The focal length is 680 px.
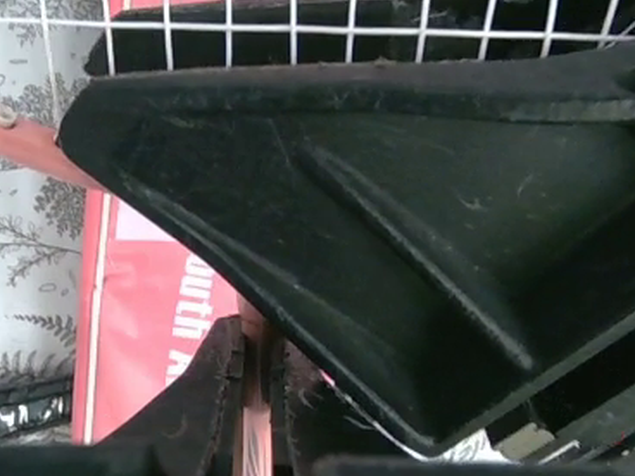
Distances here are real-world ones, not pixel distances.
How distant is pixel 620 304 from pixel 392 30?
6.0 cm

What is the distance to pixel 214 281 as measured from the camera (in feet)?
1.052

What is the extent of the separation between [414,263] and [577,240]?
0.025 meters

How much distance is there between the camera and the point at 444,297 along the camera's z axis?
0.106m

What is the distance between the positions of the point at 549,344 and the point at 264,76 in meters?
0.058

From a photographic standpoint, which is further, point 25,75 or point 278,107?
point 25,75

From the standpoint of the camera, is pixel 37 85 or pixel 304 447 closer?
pixel 304 447

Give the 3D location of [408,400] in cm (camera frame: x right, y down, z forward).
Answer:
(1.5, 2.7, 11.0)

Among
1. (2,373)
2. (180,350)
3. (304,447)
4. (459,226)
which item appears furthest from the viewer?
(2,373)

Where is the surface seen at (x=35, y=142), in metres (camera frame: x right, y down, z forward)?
(-0.051, -0.017, 0.119)

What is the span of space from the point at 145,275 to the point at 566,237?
0.748 ft

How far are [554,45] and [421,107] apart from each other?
0.048 m

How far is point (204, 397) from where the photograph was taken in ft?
0.314

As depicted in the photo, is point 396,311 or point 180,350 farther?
point 180,350

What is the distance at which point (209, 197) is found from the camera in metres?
0.101

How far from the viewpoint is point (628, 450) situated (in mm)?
476

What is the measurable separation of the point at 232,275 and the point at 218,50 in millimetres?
43

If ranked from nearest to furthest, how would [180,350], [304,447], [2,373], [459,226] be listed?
[304,447] < [459,226] < [180,350] < [2,373]

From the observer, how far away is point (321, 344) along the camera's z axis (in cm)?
10.9

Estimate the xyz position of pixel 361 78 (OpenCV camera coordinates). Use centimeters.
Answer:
(0.6, -2.2, 9.2)

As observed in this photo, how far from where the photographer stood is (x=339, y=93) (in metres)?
0.092

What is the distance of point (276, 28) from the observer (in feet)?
0.388

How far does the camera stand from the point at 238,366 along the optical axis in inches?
4.47
